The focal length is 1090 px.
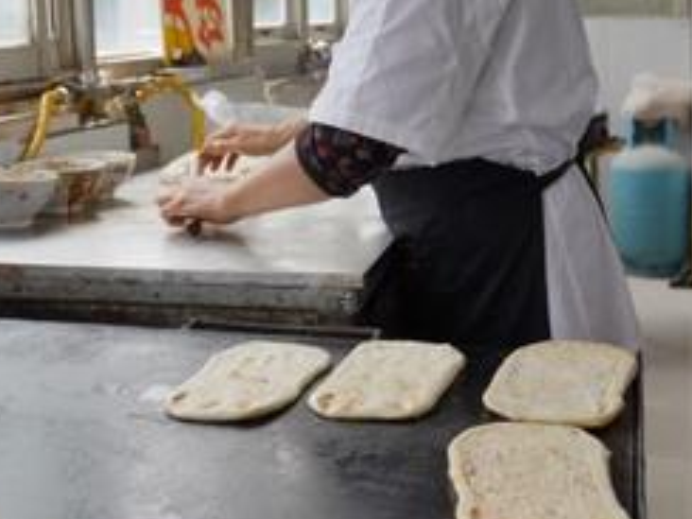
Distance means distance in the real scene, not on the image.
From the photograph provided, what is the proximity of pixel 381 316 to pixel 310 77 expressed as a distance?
3.01 m

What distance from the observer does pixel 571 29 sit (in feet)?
6.10

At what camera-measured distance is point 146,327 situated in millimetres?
1675

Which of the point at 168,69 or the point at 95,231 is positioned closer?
the point at 95,231

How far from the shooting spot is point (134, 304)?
176 centimetres

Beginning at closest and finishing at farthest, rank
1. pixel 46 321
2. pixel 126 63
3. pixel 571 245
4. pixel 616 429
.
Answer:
pixel 616 429 → pixel 46 321 → pixel 571 245 → pixel 126 63

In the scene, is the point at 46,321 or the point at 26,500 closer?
the point at 26,500

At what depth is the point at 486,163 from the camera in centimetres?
190

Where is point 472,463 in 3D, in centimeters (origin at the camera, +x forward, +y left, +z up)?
(107, -12, -19)

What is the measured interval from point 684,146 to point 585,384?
17.3 ft

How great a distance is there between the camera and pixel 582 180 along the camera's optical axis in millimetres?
2001

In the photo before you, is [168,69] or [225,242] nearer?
[225,242]

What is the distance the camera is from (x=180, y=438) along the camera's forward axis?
3.76ft

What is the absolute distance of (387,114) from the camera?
1.67 m

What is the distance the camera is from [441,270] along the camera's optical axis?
6.42 ft

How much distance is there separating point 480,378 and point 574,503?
0.39 m

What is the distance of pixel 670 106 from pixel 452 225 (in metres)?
4.43

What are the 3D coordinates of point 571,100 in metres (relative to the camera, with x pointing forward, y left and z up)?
(1.86, -0.37, 0.27)

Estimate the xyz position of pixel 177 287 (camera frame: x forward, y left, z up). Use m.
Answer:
(1.73, 0.27, -0.04)

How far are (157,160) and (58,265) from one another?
53.1 inches

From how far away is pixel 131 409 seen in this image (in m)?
1.22

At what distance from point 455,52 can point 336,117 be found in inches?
8.3

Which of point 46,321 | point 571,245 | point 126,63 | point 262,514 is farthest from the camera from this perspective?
point 126,63
